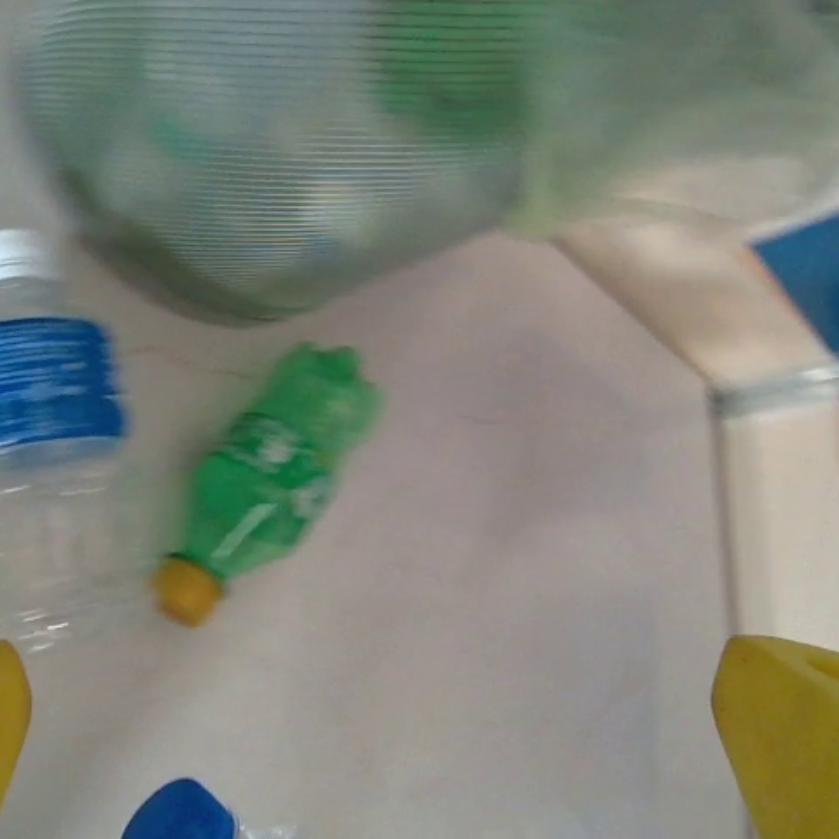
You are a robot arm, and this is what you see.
The answer for where the green bottle seen at (270, 476) is vertically in the image relative to the bin seen at (270, 158) is down.
Horizontally, the gripper falls on this side of the bin seen at (270, 158) in the photo: right
The green bottle seen at (270, 476) is out of line with the gripper, and to fix that it must be moved in the image to the right.
